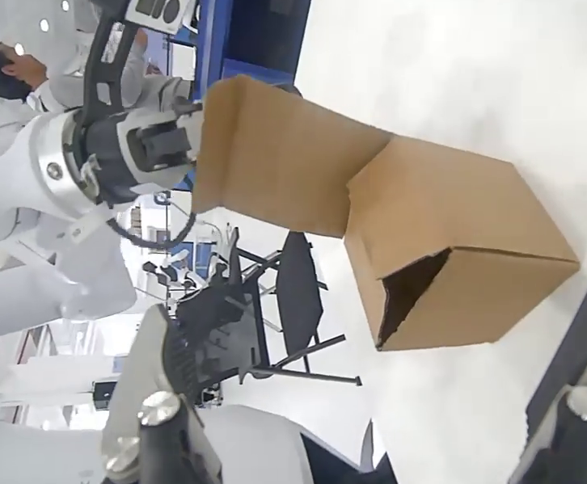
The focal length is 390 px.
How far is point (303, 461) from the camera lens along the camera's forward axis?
0.468m

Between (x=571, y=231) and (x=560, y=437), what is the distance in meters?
0.155

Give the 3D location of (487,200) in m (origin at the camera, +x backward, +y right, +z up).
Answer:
(-0.183, 0.097, 0.021)

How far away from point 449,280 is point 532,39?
0.156m

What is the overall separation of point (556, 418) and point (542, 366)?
0.149m

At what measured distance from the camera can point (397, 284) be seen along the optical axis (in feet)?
0.598

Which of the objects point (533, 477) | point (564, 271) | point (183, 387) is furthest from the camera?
point (564, 271)

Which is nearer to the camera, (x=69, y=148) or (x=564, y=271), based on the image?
(x=564, y=271)

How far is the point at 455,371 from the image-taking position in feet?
0.823

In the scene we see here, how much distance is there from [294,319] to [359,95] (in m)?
1.359

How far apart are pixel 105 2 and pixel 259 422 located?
18.09 inches

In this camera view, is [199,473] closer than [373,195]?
Yes

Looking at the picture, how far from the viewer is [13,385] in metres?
4.696

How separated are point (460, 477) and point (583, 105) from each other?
0.788 ft

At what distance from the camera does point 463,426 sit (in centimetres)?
23.9

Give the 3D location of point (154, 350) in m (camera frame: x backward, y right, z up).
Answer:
(-0.098, -0.034, -0.027)

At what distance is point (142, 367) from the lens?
0.095 meters

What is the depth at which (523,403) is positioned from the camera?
195 mm

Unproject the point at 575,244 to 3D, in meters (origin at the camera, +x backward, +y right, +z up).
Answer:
(-0.176, 0.142, 0.000)

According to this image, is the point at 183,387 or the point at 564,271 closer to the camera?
the point at 183,387

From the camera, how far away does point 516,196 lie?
19.3 cm

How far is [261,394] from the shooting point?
3.247 meters

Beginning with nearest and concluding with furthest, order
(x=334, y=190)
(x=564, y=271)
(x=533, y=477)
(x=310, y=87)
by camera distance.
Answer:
1. (x=533, y=477)
2. (x=564, y=271)
3. (x=334, y=190)
4. (x=310, y=87)
